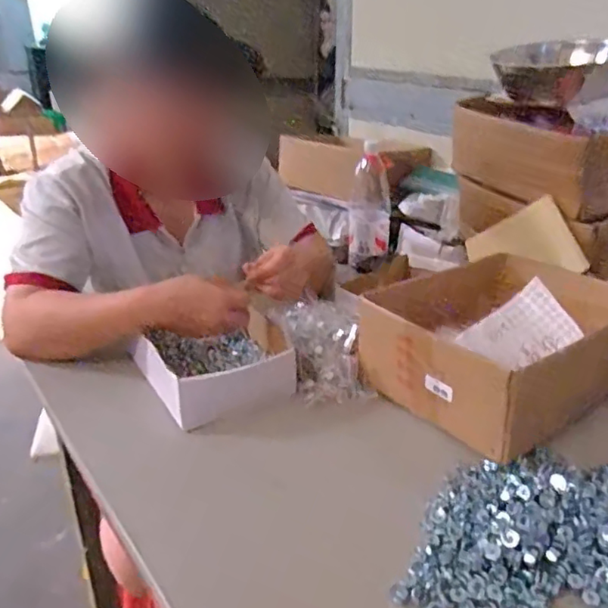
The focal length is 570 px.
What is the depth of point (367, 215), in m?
1.200
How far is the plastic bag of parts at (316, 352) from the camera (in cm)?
79.2
